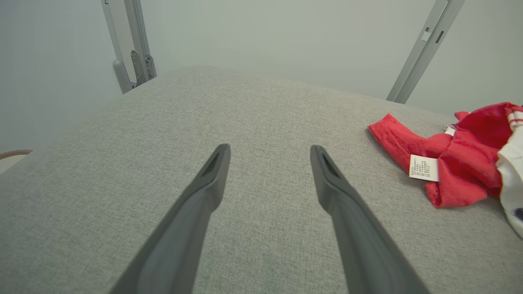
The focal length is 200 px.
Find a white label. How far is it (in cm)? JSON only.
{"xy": [423, 164], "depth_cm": 21.8}
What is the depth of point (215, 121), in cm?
28.4
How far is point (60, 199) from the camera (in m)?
0.178
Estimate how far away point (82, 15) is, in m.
0.558
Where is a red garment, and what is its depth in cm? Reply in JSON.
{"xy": [466, 151], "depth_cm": 21.2}
